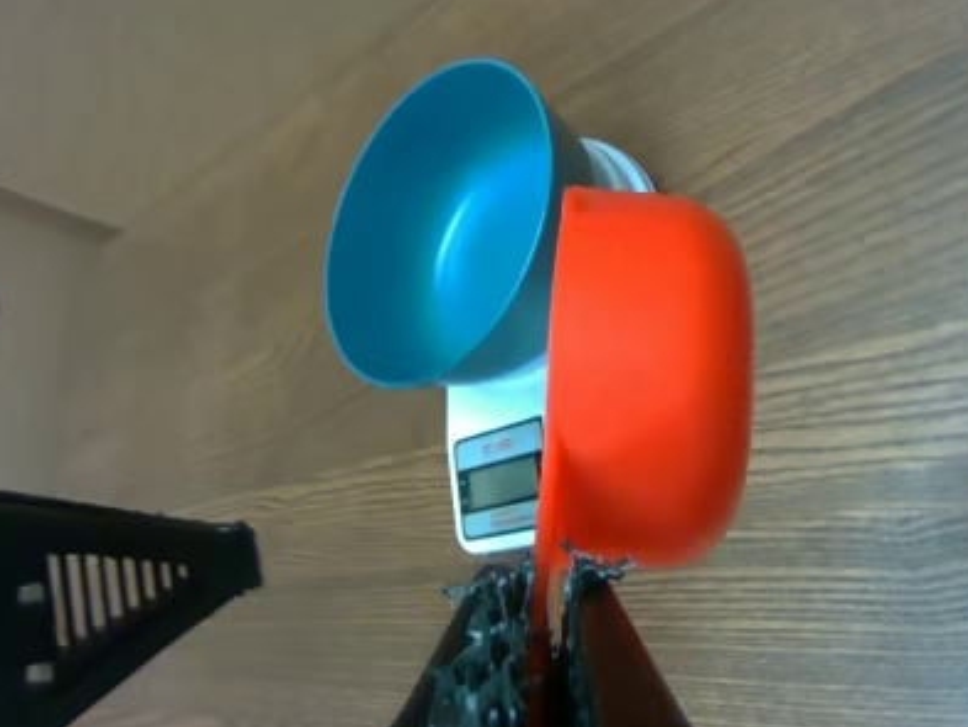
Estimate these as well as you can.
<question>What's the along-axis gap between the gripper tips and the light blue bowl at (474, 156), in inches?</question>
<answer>Around 14.9 inches to go.</answer>
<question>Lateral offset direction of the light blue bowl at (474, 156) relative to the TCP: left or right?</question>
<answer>Left.</answer>
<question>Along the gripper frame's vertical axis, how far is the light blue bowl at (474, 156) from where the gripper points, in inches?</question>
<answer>You'd move 1.4 inches down.</answer>
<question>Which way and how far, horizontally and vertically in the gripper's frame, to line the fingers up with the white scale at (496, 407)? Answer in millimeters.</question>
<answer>Go 38 millimeters left and 154 millimeters down.</answer>
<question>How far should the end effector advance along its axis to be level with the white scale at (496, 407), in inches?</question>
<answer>It's 11.9 inches.</answer>
